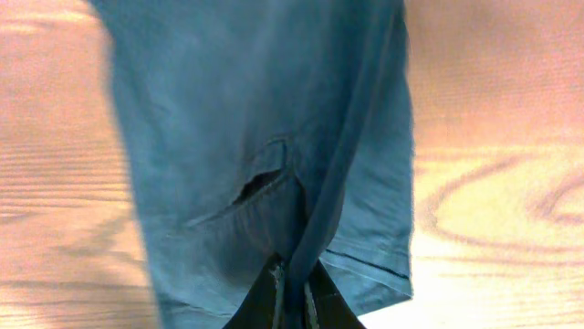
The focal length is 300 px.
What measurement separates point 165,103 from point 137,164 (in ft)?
0.208

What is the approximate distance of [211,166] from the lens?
27.0cm

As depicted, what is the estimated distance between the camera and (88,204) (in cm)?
28.0

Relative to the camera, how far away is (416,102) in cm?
25.6

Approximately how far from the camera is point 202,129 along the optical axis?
10.65 inches

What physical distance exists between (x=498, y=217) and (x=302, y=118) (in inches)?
7.31

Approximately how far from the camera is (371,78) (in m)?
0.258

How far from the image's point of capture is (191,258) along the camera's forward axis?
26.9 cm

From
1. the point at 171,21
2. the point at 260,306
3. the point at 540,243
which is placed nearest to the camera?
the point at 260,306

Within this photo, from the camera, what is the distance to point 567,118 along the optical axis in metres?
0.245

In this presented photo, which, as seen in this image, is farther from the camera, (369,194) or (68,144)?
(68,144)

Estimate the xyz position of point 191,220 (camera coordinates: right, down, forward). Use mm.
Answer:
(-94, 51, 270)

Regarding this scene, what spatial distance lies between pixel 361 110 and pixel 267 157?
92 millimetres

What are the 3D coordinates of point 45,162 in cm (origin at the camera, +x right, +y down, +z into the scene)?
(-24.3, -0.3, 28.6)

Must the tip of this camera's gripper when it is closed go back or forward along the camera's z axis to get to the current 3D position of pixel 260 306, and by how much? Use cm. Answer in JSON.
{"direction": "back", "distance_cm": 3.3}

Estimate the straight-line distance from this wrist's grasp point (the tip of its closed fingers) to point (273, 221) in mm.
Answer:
163

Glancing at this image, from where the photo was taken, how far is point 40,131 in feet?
0.943

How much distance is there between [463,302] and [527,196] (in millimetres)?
105

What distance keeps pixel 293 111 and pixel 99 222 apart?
211 millimetres

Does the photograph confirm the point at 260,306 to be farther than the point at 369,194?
No

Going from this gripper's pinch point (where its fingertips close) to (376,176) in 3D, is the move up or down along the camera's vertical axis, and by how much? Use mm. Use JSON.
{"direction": "up", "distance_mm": 24}

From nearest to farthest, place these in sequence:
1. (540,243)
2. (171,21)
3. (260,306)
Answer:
(260,306) < (540,243) < (171,21)

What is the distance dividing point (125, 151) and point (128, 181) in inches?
1.13

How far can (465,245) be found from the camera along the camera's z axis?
0.815 feet

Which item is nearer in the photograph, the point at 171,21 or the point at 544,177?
the point at 544,177

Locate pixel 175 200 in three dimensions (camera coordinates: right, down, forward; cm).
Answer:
(-11.0, 3.3, 27.3)

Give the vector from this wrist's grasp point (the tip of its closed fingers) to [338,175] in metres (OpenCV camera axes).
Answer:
(0.039, -0.025, 0.161)
